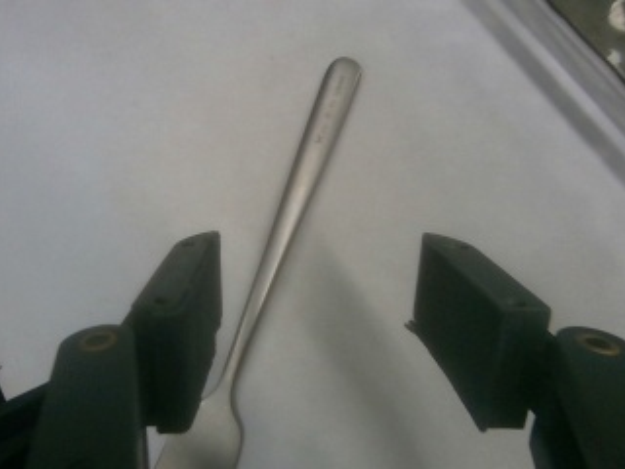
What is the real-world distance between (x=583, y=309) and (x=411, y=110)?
0.09 metres

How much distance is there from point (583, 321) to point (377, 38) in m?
0.13

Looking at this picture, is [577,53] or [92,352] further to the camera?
[577,53]

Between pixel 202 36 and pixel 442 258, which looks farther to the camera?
pixel 202 36

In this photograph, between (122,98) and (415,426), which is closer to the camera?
(415,426)

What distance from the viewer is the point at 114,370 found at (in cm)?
5.9

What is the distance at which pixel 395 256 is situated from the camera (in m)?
0.15

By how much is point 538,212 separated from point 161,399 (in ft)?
0.46

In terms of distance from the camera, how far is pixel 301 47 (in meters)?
0.17

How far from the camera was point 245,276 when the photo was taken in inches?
5.81

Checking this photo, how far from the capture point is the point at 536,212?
6.10 inches

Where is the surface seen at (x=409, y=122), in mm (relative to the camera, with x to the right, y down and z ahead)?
(36, -42, 161)

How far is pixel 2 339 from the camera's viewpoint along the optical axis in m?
0.14

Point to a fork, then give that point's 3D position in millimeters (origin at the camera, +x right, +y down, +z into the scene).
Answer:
[288, 225], at (-9, -3, 151)

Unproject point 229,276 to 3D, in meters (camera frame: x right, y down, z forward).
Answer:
(-0.029, 0.015, 0.147)

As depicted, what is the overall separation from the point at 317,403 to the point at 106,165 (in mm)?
115

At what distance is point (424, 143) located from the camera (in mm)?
160

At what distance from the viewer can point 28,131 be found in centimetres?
15.8
